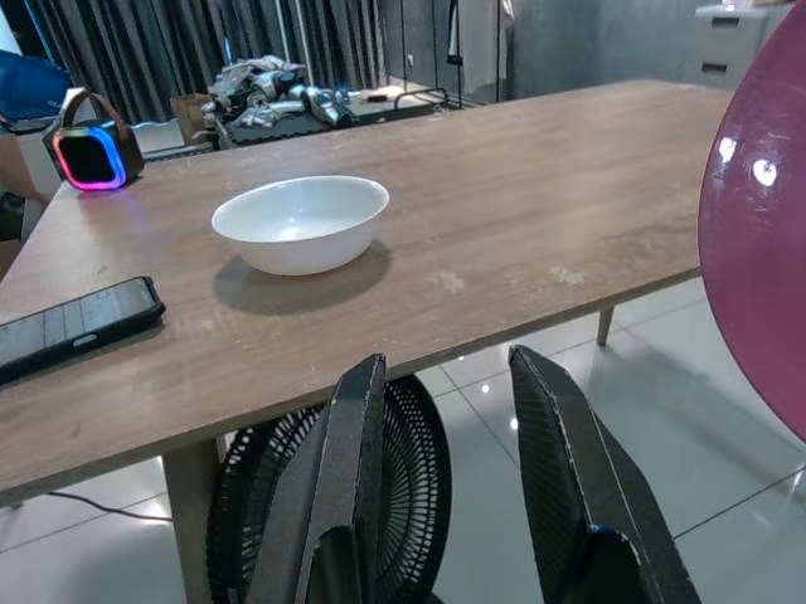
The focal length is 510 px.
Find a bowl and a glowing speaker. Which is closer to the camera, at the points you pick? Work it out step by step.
Bowl: at (299, 220), depth ≈ 48.6 cm
Glowing speaker: at (92, 155), depth ≈ 65.8 cm
Depths: 48.6 < 65.8
Answer: bowl
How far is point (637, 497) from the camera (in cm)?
7.0
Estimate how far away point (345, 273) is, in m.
0.420
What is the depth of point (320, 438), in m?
0.079
